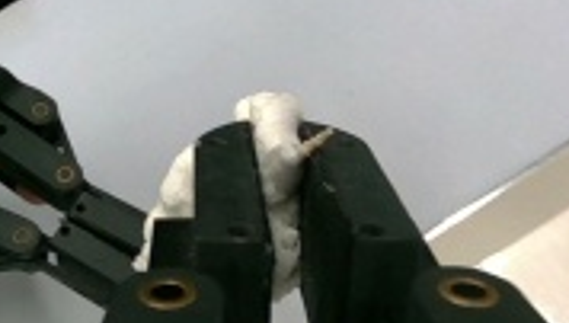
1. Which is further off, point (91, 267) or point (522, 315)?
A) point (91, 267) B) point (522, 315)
A
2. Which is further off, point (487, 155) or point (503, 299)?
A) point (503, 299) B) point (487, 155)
B
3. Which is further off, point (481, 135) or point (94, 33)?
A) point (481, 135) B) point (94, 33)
B
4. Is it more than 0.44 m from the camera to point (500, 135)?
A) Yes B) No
B
